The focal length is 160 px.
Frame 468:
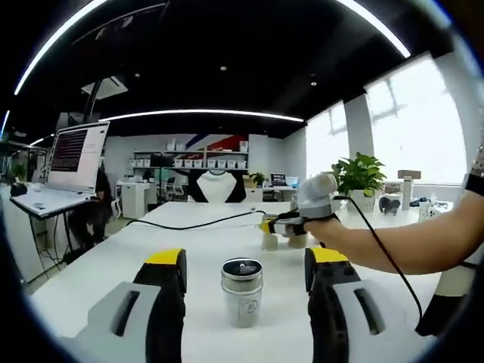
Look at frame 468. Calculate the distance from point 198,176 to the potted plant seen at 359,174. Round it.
Approx. 1.2 meters
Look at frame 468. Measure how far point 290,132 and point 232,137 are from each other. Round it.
Approx. 2.1 meters
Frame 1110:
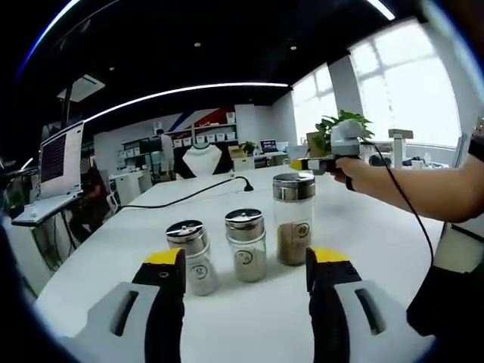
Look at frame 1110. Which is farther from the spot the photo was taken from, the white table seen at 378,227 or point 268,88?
Point 268,88
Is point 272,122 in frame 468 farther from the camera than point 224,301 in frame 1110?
Yes
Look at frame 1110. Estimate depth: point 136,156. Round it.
Approx. 4.5 meters
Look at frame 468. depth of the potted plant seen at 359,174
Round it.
Approx. 0.8 meters
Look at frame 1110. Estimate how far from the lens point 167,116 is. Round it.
Approx. 4.7 meters
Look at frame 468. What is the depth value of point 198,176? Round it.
Approx. 1.3 meters
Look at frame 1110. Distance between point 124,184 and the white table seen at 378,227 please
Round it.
Approx. 3.6 meters
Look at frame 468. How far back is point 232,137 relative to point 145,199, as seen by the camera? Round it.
Approx. 2.3 meters
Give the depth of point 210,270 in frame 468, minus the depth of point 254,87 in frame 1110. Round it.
-4.1 meters
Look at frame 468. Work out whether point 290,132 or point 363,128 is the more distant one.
Point 290,132
